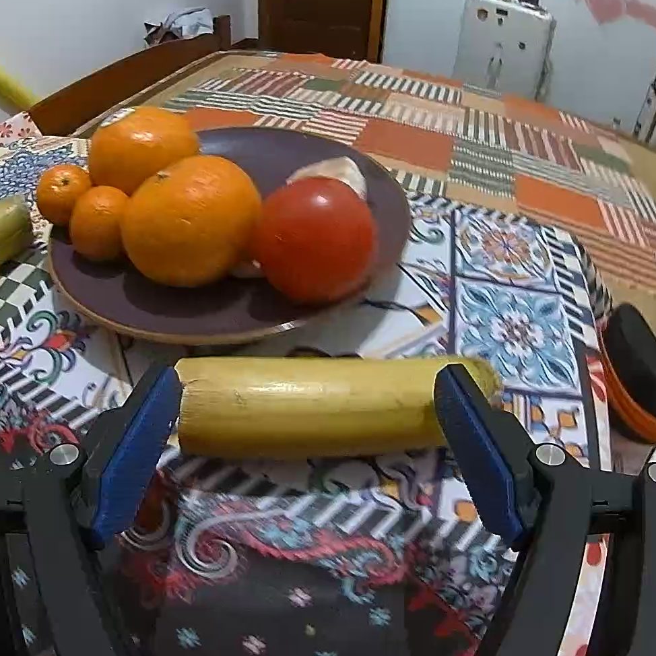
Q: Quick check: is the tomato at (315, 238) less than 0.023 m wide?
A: nope
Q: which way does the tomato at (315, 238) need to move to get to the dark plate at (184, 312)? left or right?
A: left
